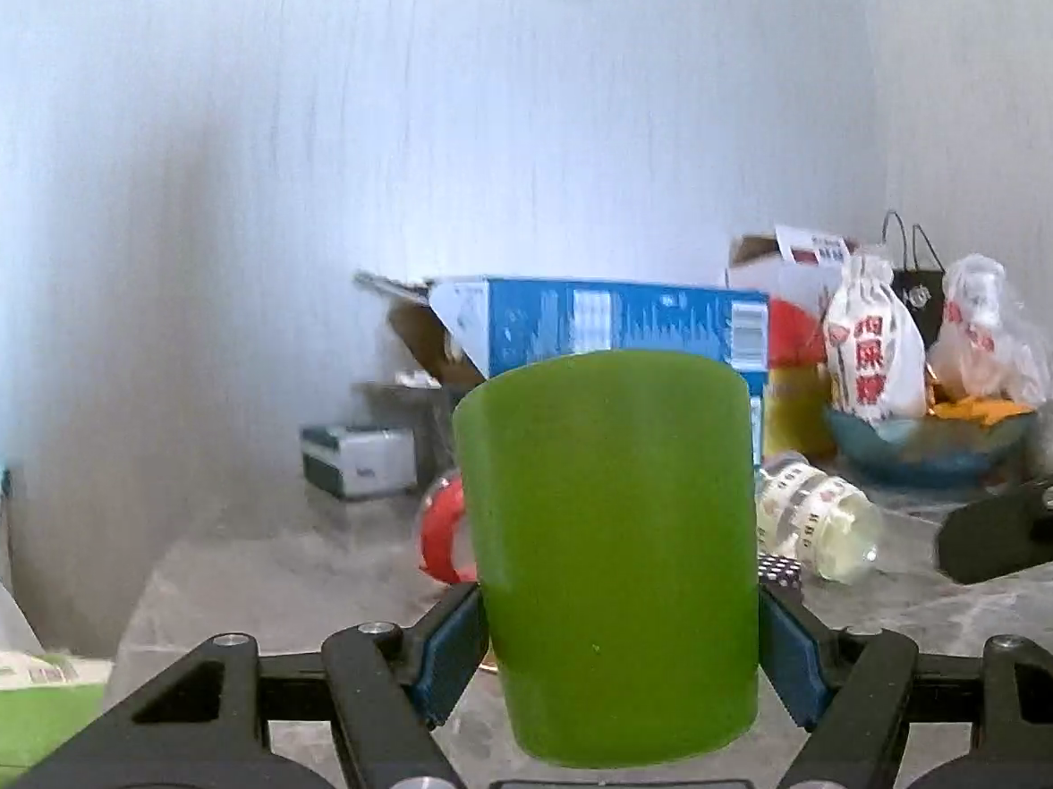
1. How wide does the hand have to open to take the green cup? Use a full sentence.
The real width of the green cup is roughly 2.2 in.
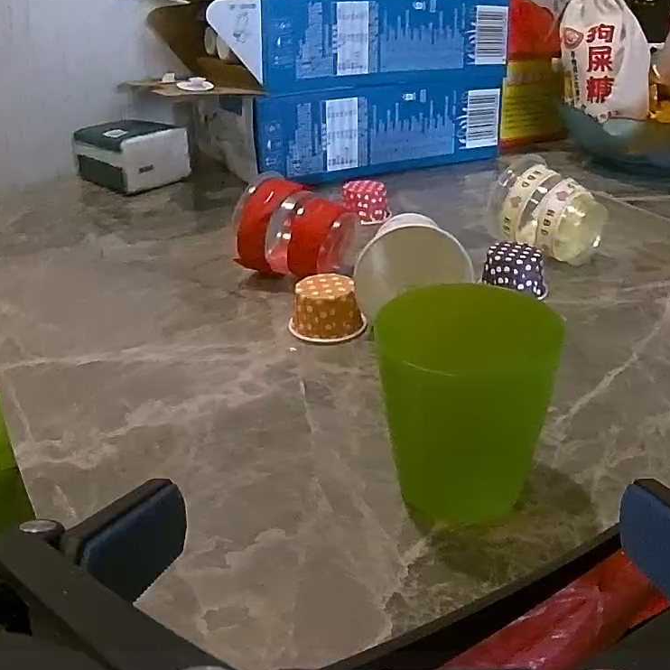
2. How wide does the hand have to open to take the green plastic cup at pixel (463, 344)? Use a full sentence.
The real width of the green plastic cup at pixel (463, 344) is roughly 2.4 in.
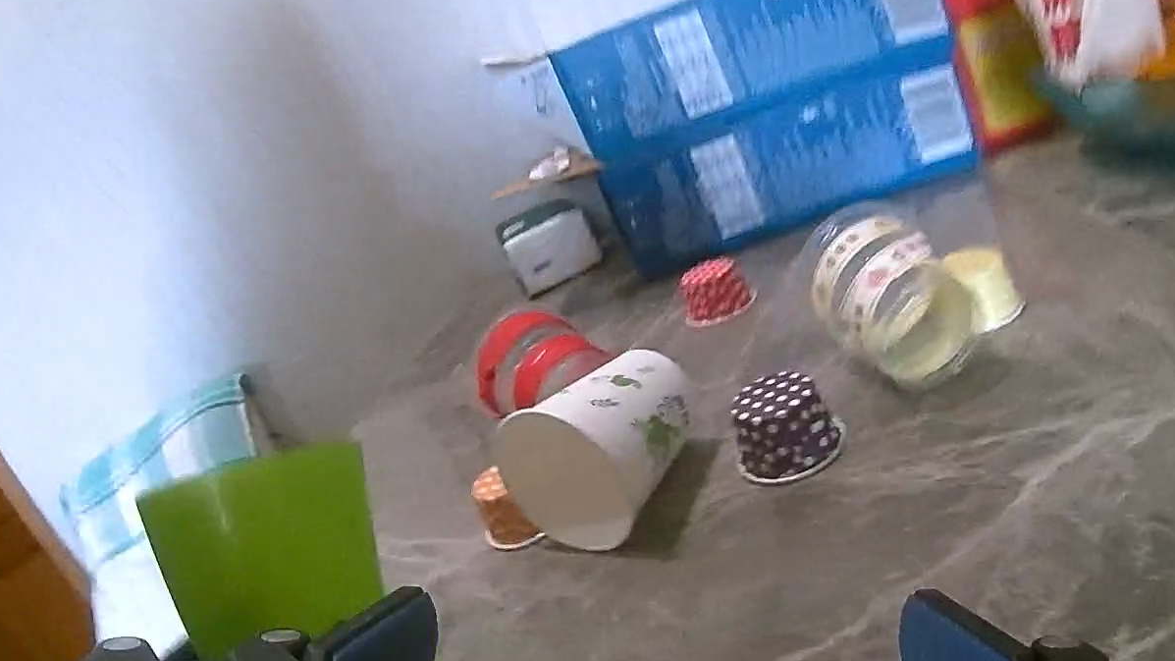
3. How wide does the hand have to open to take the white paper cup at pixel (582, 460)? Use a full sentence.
The real width of the white paper cup at pixel (582, 460) is roughly 2.3 in.
